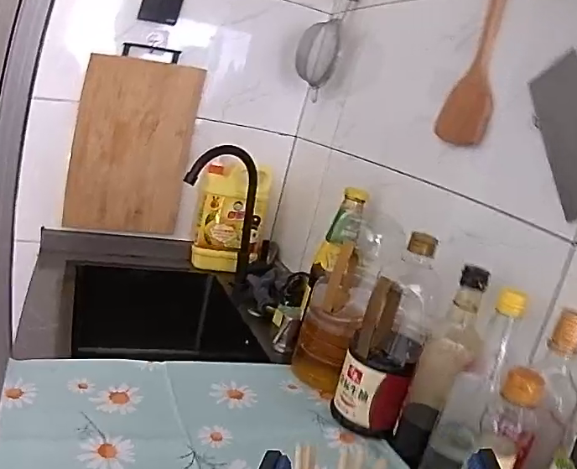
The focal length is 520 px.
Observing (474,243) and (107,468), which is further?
(474,243)

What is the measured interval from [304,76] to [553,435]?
846mm

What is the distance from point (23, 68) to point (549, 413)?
1.089 meters

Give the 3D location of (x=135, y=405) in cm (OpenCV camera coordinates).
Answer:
(-19.0, 19.5, 58.1)

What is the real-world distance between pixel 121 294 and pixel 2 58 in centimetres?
57.6

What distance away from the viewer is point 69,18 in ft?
3.087

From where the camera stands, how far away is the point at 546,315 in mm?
489

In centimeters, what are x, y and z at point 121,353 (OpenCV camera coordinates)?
(-36.8, 24.0, 106.1)

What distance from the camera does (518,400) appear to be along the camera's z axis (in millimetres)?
387

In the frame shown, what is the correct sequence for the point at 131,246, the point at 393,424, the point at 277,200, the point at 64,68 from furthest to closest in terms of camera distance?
1. the point at 277,200
2. the point at 131,246
3. the point at 64,68
4. the point at 393,424

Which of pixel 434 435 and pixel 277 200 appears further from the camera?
pixel 277 200

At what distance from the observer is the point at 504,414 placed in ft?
1.307

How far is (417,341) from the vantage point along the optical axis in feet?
1.917

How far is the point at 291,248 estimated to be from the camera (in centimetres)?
112.2

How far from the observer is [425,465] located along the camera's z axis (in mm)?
526

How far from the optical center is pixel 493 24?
0.617 m

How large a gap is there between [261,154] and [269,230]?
0.580ft

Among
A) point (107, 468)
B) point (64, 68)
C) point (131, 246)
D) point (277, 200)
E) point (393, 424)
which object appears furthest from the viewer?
point (277, 200)

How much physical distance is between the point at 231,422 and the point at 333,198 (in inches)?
20.03

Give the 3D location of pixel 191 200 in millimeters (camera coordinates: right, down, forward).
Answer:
(-216, -78, 1142)

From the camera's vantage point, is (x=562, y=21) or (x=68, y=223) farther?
(x=68, y=223)

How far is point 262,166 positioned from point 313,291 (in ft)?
1.675

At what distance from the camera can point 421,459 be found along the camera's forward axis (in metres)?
0.550
